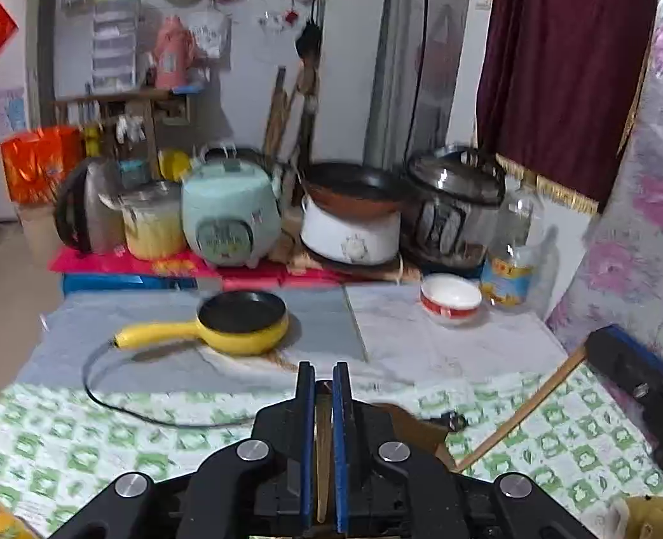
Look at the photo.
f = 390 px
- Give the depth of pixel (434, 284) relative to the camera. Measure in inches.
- I'd estimate 29.3 inches.
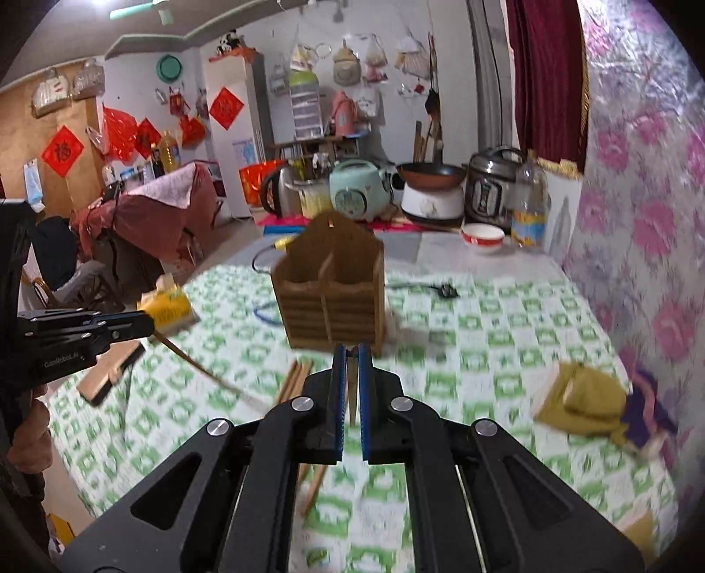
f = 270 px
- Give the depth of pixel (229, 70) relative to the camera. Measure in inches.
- I'd estimate 67.7 inches.
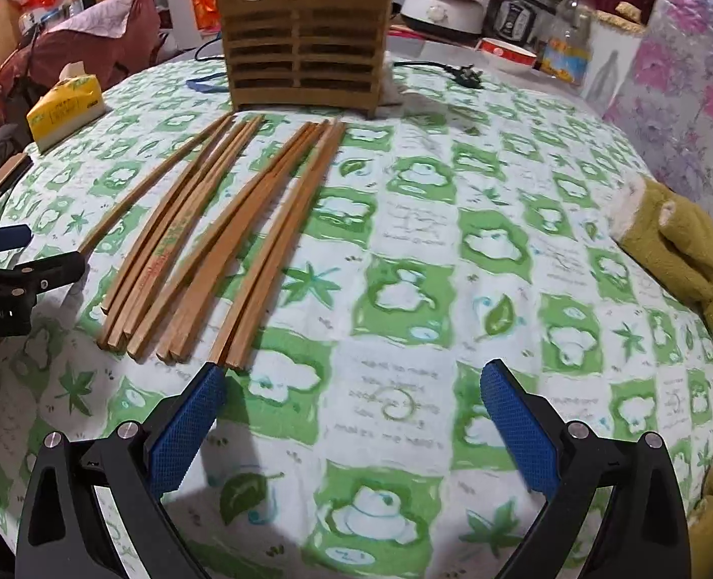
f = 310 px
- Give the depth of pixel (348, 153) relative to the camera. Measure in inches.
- I'd estimate 8.0 inches.
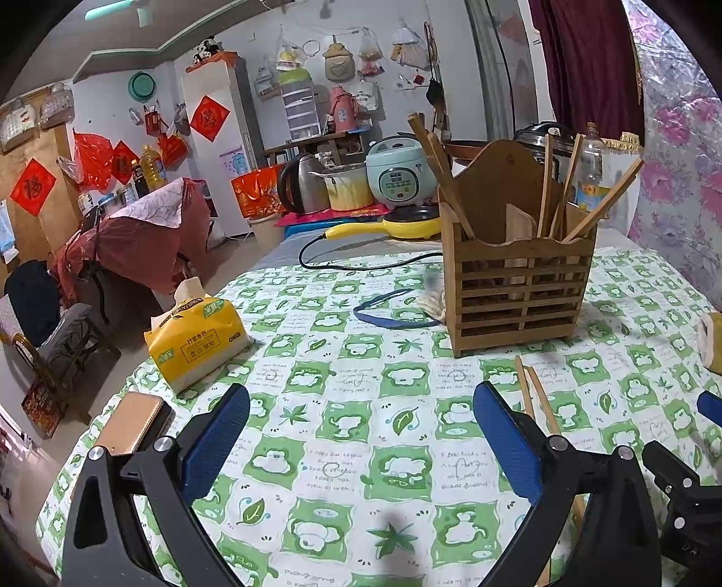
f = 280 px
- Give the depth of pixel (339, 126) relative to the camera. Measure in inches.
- I'd estimate 66.4 inches.
